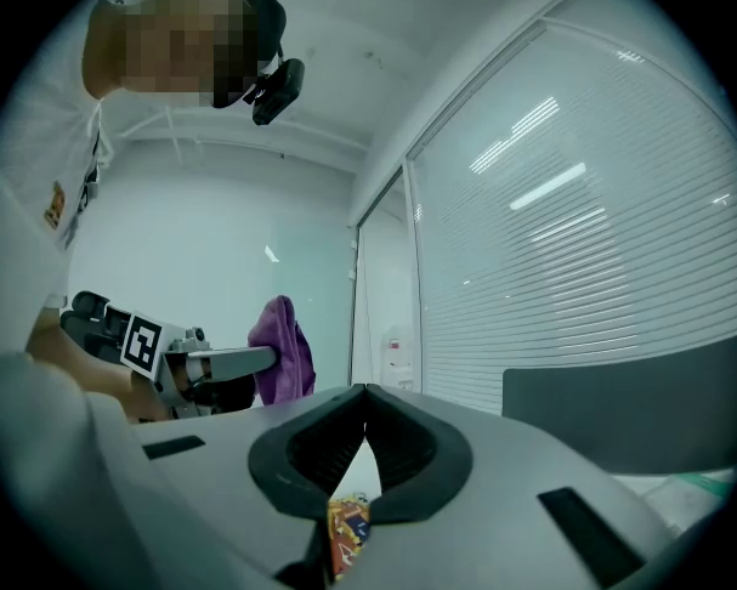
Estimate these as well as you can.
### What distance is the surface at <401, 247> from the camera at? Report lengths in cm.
226.3 centimeters.

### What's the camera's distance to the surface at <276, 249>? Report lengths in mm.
1602 millimeters.

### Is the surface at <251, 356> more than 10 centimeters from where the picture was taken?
Yes.

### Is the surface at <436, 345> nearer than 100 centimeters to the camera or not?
Yes.

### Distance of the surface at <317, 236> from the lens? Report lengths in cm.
178.5 centimeters.

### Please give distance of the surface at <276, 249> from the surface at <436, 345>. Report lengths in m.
1.589 meters.

